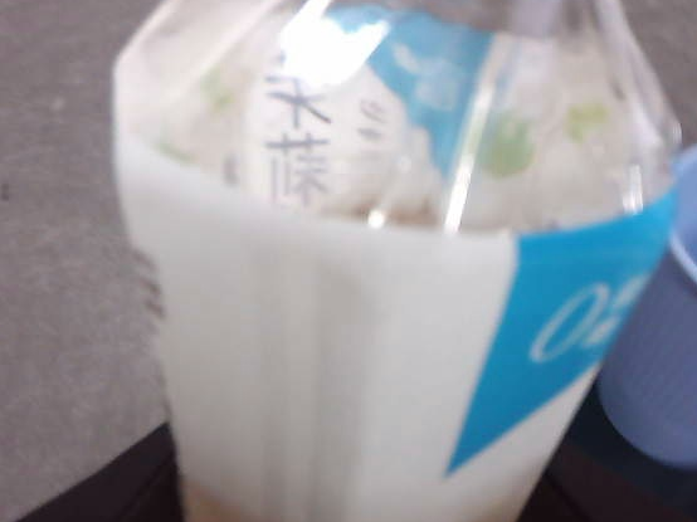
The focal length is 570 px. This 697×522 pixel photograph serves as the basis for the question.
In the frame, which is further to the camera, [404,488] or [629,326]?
[629,326]

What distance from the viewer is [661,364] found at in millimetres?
199

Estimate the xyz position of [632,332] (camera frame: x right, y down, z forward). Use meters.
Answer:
(0.105, 0.027, 0.212)

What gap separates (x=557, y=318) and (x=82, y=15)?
0.50 meters

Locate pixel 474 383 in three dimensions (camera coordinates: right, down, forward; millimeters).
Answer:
(26, 25, 117)

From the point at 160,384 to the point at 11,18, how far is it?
406 mm

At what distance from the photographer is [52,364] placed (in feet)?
0.94

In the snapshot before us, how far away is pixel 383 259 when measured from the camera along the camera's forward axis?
14.4 centimetres

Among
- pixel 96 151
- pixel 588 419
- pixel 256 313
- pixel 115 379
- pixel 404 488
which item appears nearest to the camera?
pixel 404 488

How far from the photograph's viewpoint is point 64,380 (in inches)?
11.04

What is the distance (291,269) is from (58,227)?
246mm

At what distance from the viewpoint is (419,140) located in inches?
8.38

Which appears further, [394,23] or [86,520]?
[394,23]

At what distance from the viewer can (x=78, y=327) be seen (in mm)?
299

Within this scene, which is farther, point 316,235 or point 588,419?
point 588,419

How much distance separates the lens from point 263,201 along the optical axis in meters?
0.20

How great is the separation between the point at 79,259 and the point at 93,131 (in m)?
0.12

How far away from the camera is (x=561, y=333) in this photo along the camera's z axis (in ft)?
0.54

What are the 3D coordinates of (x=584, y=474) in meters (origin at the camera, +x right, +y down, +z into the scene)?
(0.035, 0.031, 0.084)

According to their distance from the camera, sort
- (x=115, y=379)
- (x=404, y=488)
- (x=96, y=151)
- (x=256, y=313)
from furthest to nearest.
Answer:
(x=96, y=151), (x=115, y=379), (x=256, y=313), (x=404, y=488)

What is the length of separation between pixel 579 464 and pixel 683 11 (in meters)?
0.48

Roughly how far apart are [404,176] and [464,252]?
3.6cm

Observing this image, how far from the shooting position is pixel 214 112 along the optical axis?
24.4 centimetres
